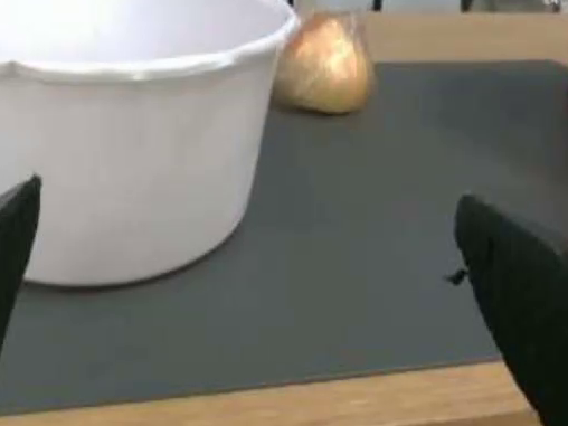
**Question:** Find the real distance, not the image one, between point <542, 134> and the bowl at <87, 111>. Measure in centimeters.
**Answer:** ~41.2 cm.

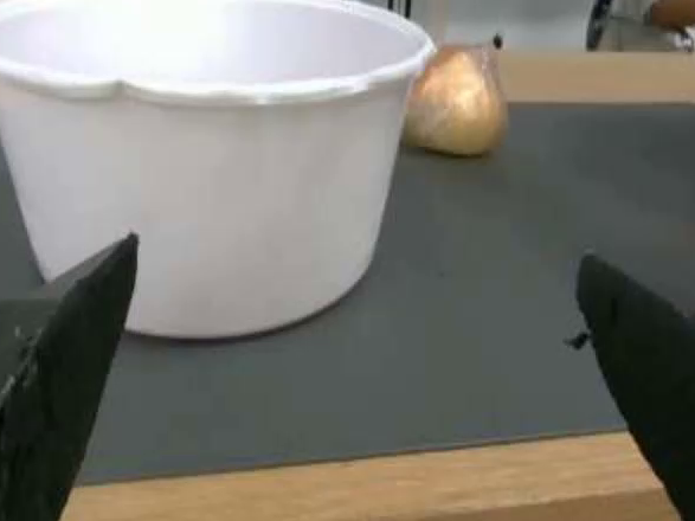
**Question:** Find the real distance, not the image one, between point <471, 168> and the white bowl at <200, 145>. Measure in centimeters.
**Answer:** ~28.4 cm.

